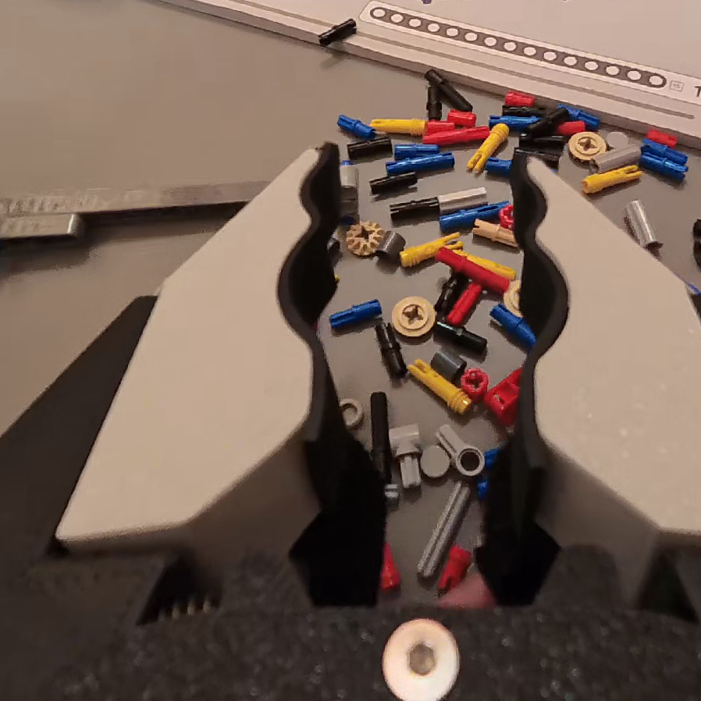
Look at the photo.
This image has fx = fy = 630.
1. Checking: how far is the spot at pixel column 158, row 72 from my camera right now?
roughly 247 mm
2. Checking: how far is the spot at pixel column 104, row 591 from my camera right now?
roughly 67 mm
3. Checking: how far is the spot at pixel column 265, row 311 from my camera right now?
roughly 93 mm
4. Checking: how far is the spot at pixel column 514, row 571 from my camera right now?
roughly 161 mm
